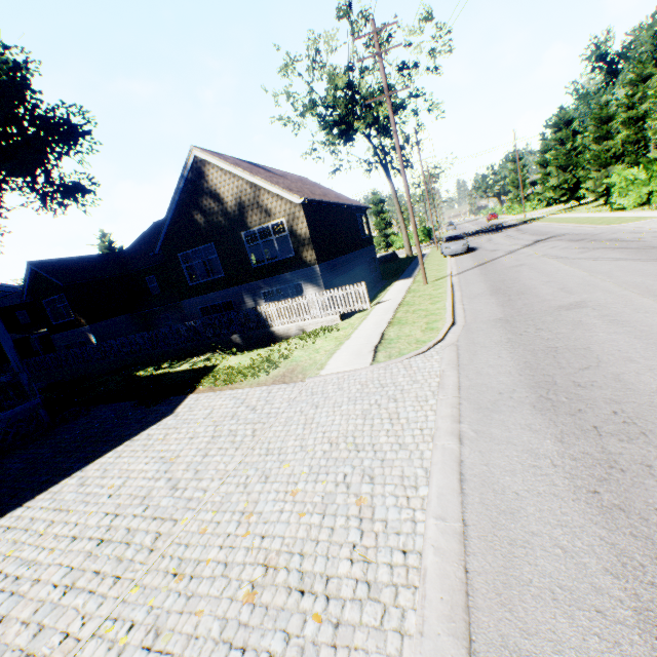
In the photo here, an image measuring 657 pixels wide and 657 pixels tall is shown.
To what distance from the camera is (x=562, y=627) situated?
239cm

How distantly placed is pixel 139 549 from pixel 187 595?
1.35 metres

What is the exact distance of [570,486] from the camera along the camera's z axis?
11.5 ft

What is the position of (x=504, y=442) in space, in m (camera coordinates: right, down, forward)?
(2.34, 1.52, 4.37)

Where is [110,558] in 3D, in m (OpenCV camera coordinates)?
(-2.86, 3.02, 4.30)

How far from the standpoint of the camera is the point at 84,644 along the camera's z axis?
128 inches

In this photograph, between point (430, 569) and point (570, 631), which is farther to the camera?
point (430, 569)

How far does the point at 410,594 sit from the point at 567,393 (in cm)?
391

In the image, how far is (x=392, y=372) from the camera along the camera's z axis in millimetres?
7520

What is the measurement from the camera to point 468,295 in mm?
12875

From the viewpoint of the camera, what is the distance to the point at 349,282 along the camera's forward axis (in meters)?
22.6

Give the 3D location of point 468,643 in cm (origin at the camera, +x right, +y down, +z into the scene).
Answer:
(104, 234, 244)

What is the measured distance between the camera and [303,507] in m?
4.16

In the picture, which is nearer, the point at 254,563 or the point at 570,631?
the point at 570,631

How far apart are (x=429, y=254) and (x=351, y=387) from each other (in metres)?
29.0

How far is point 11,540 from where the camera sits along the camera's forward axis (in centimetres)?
528

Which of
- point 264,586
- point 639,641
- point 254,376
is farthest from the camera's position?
point 254,376

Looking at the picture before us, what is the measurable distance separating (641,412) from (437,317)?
257 inches

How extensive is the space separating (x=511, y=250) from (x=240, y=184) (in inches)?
668

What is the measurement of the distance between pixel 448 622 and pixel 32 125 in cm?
3640

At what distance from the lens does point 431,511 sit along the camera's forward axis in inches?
143

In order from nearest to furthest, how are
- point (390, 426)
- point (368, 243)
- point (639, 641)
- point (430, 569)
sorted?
point (639, 641), point (430, 569), point (390, 426), point (368, 243)
